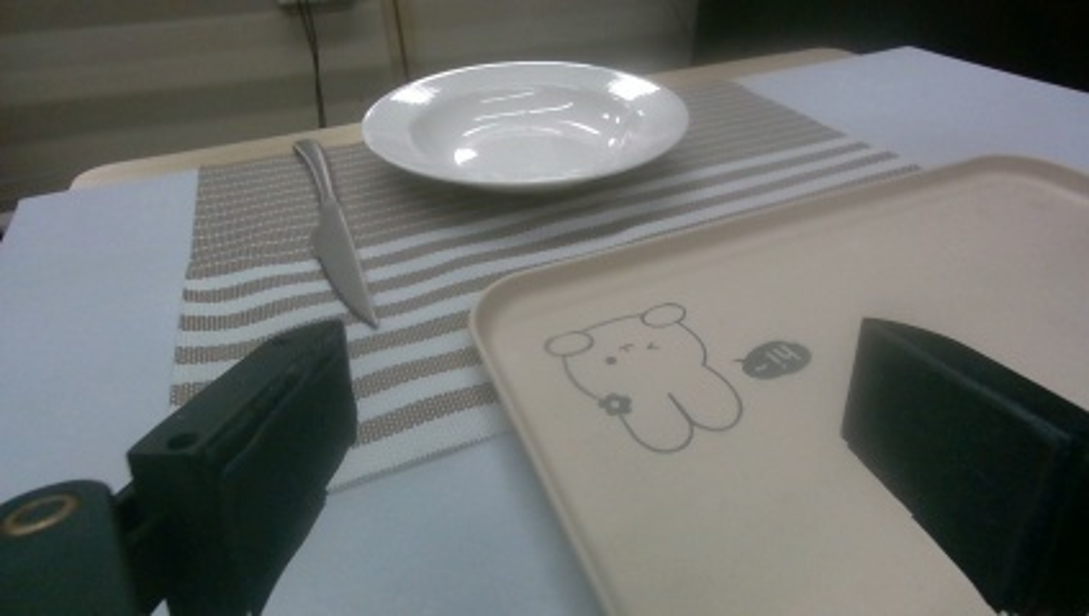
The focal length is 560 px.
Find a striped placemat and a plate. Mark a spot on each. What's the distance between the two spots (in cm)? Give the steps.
Striped placemat: at (443, 237), depth ≈ 30.5 cm
Plate: at (512, 124), depth ≈ 41.0 cm
Offset in the image plane ≈ 10.2 cm
Depth offset = 41.0 - 30.5 = 10.5 cm
Distance = √(offset in the image plane² + depth offset²) = √(10.2² + 10.5²) = 14.6 cm
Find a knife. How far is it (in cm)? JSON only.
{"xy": [335, 250], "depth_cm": 29.1}
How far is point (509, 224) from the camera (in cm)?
31.2
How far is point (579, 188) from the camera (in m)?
0.344
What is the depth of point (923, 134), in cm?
41.0
